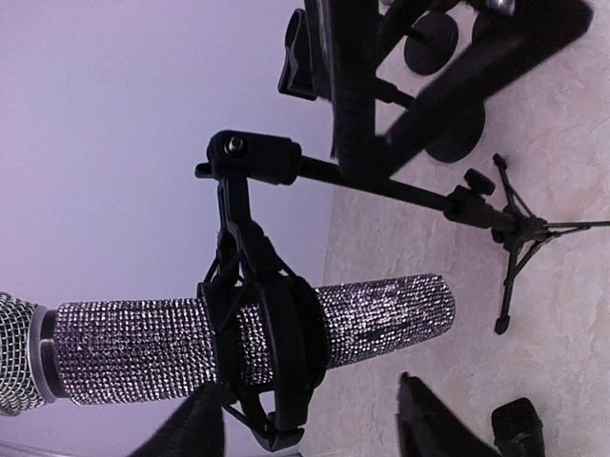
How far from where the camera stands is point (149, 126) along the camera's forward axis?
533 millimetres

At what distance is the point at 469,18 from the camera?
37.7cm

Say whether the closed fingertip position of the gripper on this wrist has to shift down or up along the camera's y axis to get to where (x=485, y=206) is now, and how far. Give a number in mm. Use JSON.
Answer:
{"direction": "up", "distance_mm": 66}

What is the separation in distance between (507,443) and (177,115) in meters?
0.660

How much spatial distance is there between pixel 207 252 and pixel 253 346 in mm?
494

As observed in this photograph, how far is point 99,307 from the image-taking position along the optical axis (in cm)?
10.7

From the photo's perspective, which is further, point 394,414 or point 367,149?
point 394,414

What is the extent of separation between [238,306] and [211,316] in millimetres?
11

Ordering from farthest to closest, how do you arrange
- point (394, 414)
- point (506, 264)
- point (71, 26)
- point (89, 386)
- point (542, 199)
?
point (71, 26) > point (394, 414) > point (506, 264) > point (542, 199) > point (89, 386)

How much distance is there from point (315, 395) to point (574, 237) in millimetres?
564

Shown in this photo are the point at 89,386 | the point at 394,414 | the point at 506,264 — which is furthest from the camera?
the point at 394,414

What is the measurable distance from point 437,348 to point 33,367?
16.06 inches

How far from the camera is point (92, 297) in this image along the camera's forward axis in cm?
49.8

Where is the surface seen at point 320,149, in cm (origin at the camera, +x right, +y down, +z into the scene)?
(2.9, -16.2, 67.1)

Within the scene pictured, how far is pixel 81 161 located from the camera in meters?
0.485

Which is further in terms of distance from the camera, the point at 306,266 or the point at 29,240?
the point at 306,266

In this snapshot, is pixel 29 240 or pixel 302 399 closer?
pixel 302 399

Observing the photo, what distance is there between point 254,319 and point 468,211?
15.3cm

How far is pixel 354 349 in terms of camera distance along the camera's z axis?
0.135 metres

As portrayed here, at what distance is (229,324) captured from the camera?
0.369 feet

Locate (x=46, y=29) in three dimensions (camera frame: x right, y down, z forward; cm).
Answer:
(-50.0, -38.5, 42.9)

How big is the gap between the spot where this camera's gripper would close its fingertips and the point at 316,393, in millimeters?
603

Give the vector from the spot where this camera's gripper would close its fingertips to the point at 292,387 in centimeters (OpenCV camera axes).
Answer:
(-0.6, -0.1, 0.3)

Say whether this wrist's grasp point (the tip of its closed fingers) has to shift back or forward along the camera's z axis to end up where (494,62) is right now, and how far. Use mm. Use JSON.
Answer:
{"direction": "back", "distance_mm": 28}

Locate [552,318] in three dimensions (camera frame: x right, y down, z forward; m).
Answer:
(0.234, 0.085, 0.253)

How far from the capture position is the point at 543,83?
0.279 meters

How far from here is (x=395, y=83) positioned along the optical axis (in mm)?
538
